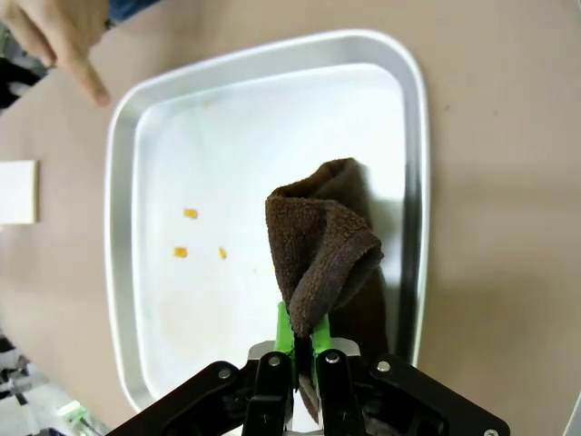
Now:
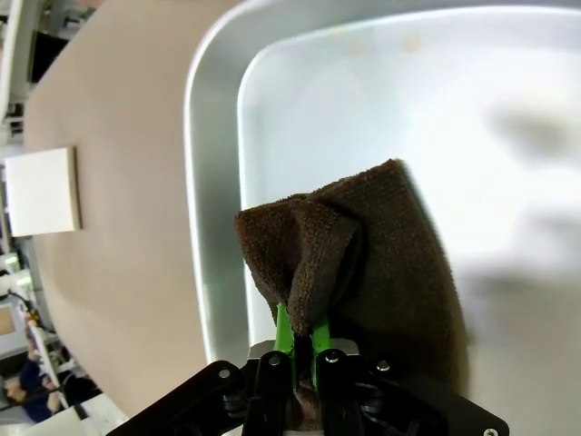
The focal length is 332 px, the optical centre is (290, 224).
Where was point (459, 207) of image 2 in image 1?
[222, 177]
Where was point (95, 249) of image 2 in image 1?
[47, 235]
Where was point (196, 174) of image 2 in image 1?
[114, 170]
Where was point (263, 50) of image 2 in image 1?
[151, 107]
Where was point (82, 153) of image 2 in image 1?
[44, 166]
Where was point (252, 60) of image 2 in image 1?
[146, 112]
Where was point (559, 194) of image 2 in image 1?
[265, 164]
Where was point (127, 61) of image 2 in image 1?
[82, 104]
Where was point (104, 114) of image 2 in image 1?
[64, 139]
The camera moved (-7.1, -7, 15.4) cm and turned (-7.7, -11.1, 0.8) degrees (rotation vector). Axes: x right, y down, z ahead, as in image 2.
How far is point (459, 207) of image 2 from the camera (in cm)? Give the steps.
In image 1: (222, 177)
Lens distortion: too large to triangulate
Depth by eye ~ 11.8 cm
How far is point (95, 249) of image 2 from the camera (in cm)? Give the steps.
In image 1: (47, 235)
Lens distortion: too large to triangulate
Depth by eye ~ 34.6 cm
